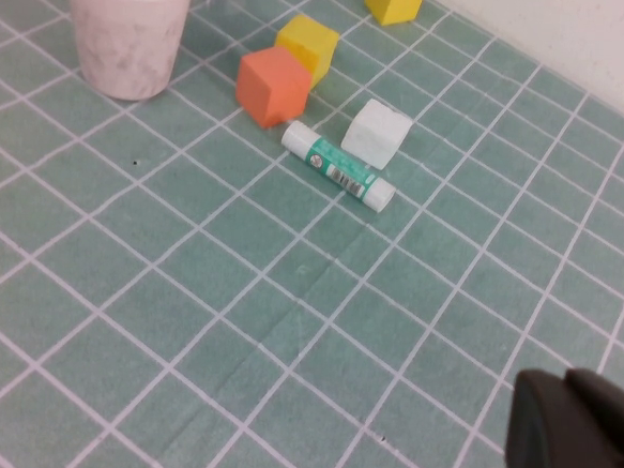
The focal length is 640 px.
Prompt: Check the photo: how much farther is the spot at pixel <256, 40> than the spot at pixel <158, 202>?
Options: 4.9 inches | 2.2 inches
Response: 4.9 inches

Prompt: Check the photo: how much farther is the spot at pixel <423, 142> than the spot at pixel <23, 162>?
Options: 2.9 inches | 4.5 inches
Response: 4.5 inches

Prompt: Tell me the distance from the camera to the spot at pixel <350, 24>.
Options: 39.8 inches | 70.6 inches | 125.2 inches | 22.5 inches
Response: 22.5 inches

